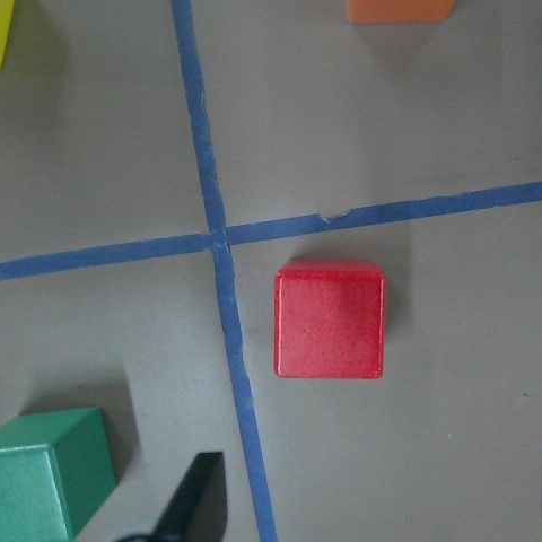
Along the tool axis, the green block at column 44, row 465 sits beyond the tool tip by 7.5 cm.
To face the red block at column 329, row 302 head-on, the hand should translate 1.8 cm to the left and 3.6 cm up.
In my own camera frame, to point at the green block at column 44, row 465 I have to go down.
